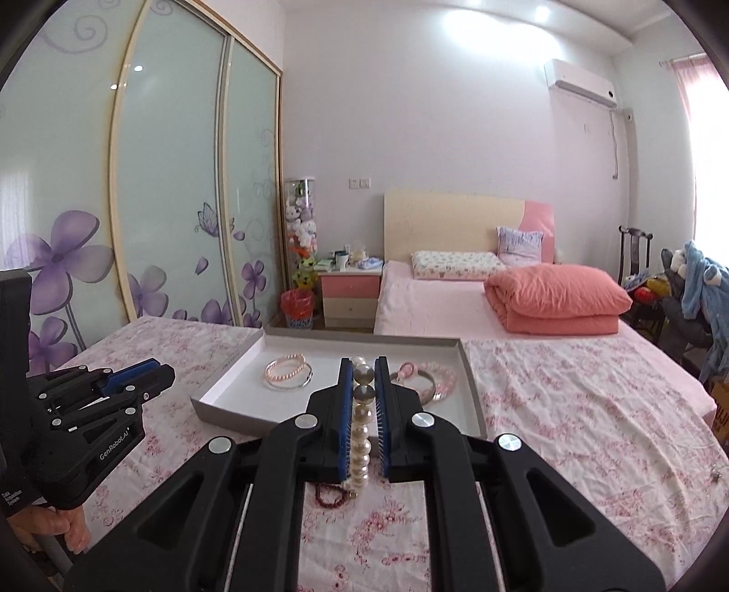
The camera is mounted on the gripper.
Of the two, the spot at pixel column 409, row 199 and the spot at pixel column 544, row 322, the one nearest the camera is the spot at pixel column 544, row 322.
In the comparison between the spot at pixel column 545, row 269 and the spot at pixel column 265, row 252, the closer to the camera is the spot at pixel column 545, row 269.
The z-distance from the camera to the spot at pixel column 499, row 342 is 0.456 m.
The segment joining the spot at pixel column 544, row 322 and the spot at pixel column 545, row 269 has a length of 0.294 m.
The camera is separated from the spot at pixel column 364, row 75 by 1.844 m.
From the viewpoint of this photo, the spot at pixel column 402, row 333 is 1.160 m away.
